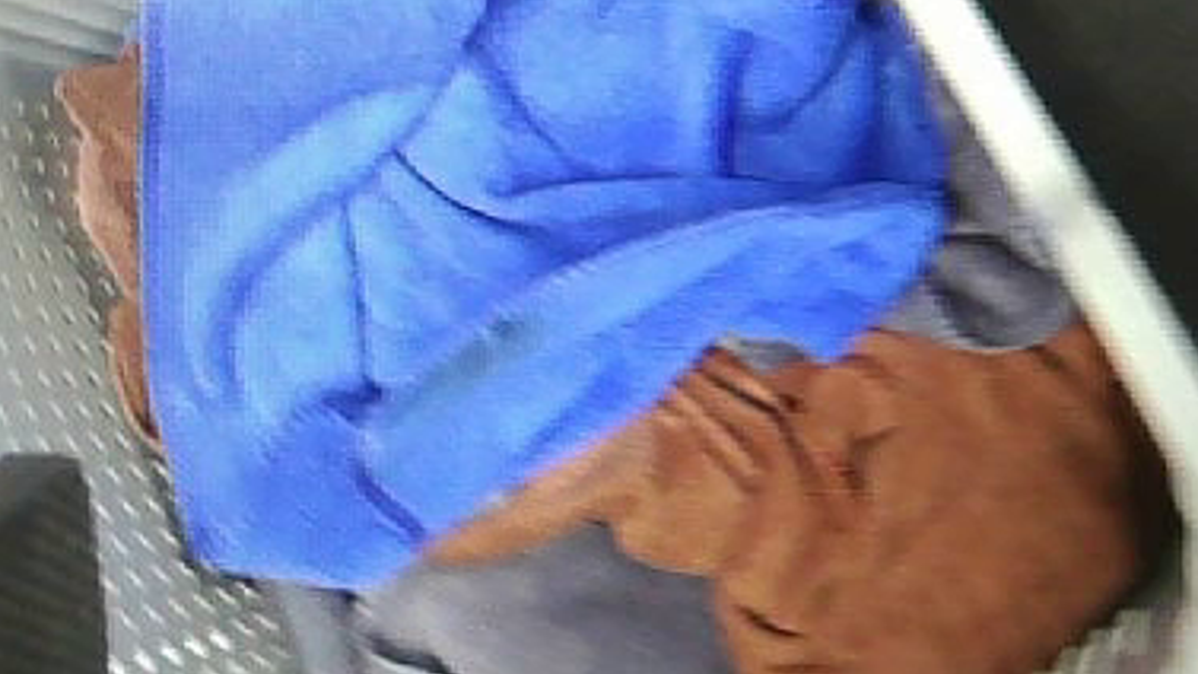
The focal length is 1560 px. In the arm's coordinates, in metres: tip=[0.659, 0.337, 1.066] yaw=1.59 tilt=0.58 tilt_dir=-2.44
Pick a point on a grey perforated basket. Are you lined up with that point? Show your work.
Grey perforated basket: pixel (1110, 306)
Going straight down, the gripper lands at: (1162, 358)
Gap right in the image ≈ 0.009 m, after correcting for the viewing angle (in raw pixels, the point is left of the landing spot)
Gap up in the image ≈ 0.017 m
Image right, in the arm's axes = (cos(yaw), sin(yaw)) = (cos(1.59), sin(1.59)) = (-0.019, 1.000)
Image up, in the arm's axes = (-sin(yaw), cos(yaw)) = (-1.000, -0.019)
Move = gap right × image right + gap up × image up = 0.009 × (-0.019, 1.000) + 0.017 × (-1.000, -0.019) = (-0.017, 0.009) m
New position = tip + move = (0.659, 0.337) + (-0.017, 0.009) = (0.642, 0.346) m
Length of the move = √((-0.017)² + 0.009²) = 0.019 m
Lined up (within 0.02 m)? 0.019 < 0.02, so yes
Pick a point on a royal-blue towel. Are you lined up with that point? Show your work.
Royal-blue towel: pixel (456, 65)
Going straight down, the gripper lands at: (1162, 358)
Gap right in the image ≈ -0.173 m
Gap up in the image ≈ 0.076 m
Image right, in the arm's axes = (cos(yaw), sin(yaw)) = (cos(1.59), sin(1.59)) = (-0.019, 1.000)
Image up, in the arm's axes = (-sin(yaw), cos(yaw)) = (-1.000, -0.019)
Move = gap right × image right + gap up × image up = -0.173 × (-0.019, 1.000) + 0.076 × (-1.000, -0.019) = (-0.073, -0.174) m
New position = tip + move = (0.659, 0.337) + (-0.073, -0.174) = (0.586, 0.163) m
Length of the move = √((-0.073)² + (-0.174)²) = 0.189 m
Lined up (within 0.02 m)? 0.189 ≥ 0.02, so no
